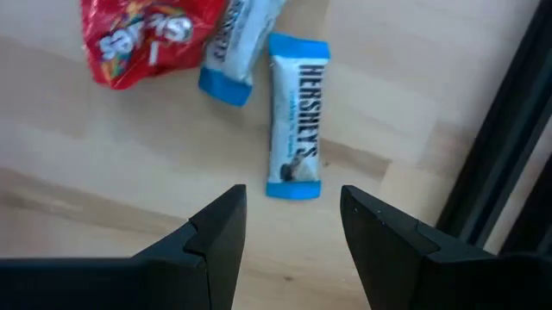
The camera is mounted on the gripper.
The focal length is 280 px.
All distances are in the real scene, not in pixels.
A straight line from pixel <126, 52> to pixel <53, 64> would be 0.052 m long.
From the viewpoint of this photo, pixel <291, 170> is 0.163 m away.
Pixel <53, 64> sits 0.153 m from the camera.
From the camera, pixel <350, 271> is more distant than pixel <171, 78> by 0.034 m.
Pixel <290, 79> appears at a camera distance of 0.149 m.
